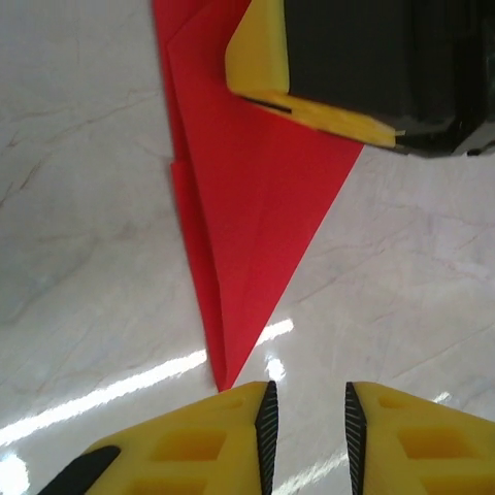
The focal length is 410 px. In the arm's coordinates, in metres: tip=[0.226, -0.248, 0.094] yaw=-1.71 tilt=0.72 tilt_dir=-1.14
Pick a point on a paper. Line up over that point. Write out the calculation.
Paper: pixel (252, 207)
Going straight down, the gripper lands at: (189, 326)
Gap right in the picture ≈ 0.027 m
Gap up in the picture ≈ 0.045 m
Picture right, in the arm's axes = (cos(yaw), sin(yaw)) = (cos(-1.71), sin(-1.71)) = (-0.139, -0.990)
Picture up, in the arm's axes = (-sin(yaw), cos(yaw)) = (0.990, -0.139)
Move = gap right × picture right + gap up × picture up = 0.027 × (-0.139, -0.990) + 0.045 × (0.990, -0.139) = (0.041, -0.033) m
Target = tip + move = (0.226, -0.248) + (0.041, -0.033) = (0.267, -0.281) m
Distance to move = √(0.041² + (-0.033)²) = 0.053 m
Lined up before moving (within 0.02 m)? 0.053 ≥ 0.02, so no
